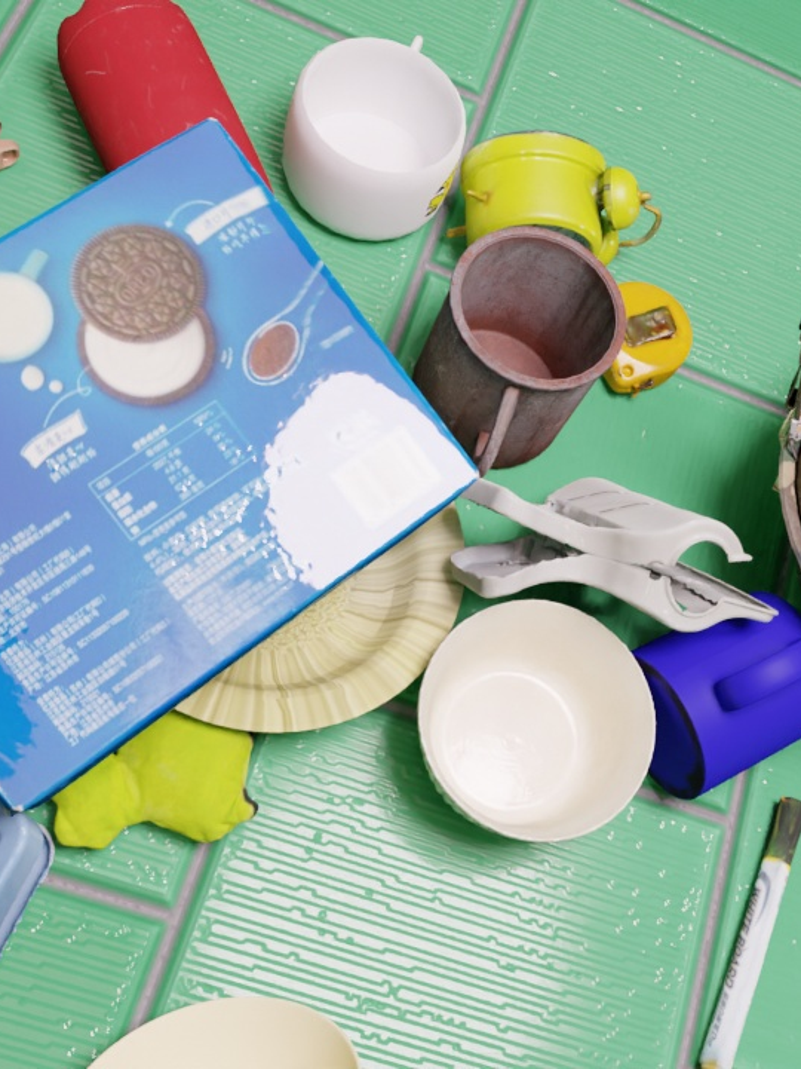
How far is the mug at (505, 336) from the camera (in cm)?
70.1
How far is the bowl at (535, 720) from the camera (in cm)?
66.0
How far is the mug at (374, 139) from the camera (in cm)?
75.1
